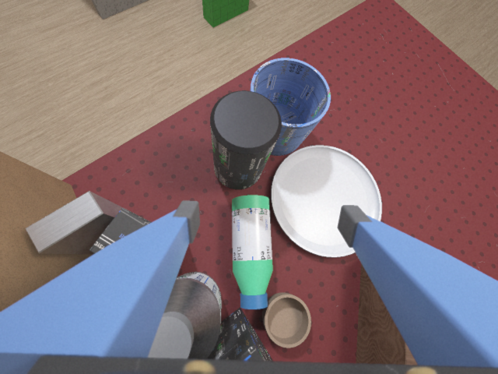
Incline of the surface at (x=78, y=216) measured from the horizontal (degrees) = 0
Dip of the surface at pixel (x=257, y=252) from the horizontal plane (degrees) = 9
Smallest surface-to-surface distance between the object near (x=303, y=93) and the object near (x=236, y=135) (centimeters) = 0.5
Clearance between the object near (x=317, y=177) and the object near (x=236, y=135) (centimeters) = 1.8
